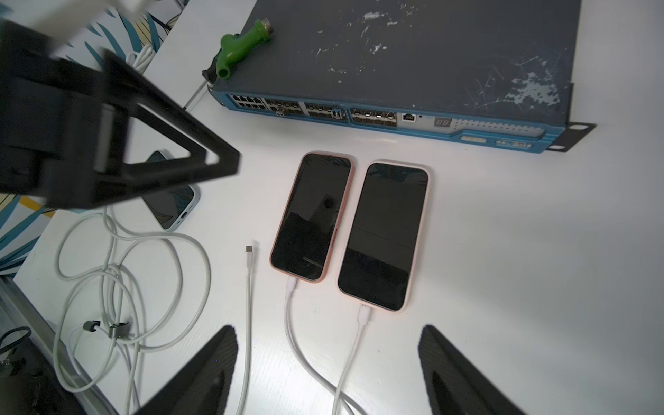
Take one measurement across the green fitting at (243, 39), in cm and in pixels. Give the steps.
Physical size: about 9.8 cm
Opposite edges: (216, 66), (265, 19)
Size in pixels = sqrt((265 - 216)^2 + (66 - 19)^2) = 68 px
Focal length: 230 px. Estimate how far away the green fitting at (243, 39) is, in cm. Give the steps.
Distance = focal length * physical size / size in pixels = 230 * 9.8 / 68 = 33.1 cm
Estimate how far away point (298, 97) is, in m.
0.309
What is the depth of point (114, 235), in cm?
37.3
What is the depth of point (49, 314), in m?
0.387
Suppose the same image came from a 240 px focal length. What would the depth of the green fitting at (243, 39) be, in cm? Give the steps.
Distance = focal length * physical size / size in pixels = 240 * 9.8 / 68 = 34.6 cm
